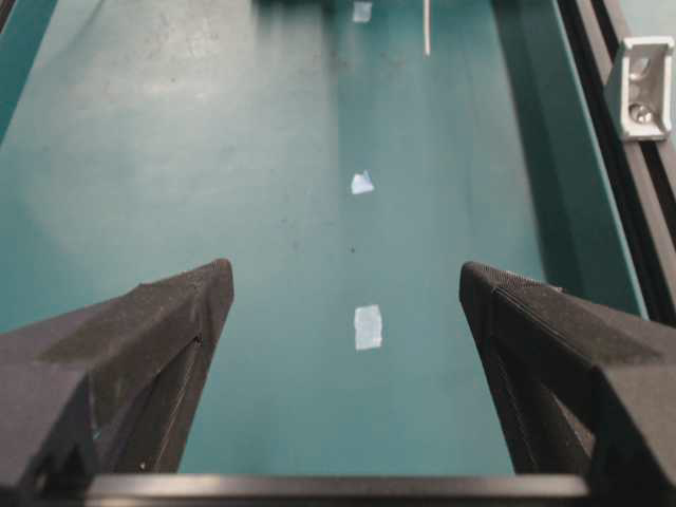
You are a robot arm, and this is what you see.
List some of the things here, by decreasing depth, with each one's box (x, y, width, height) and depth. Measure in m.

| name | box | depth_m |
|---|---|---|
| white tape piece | [351, 171, 24, 23] | 0.302 |
| silver metal corner bracket | [604, 36, 71, 104] | 0.265 |
| white tape piece | [354, 305, 28, 46] | 0.264 |
| black aluminum profile rail | [559, 0, 117, 325] | 0.250 |

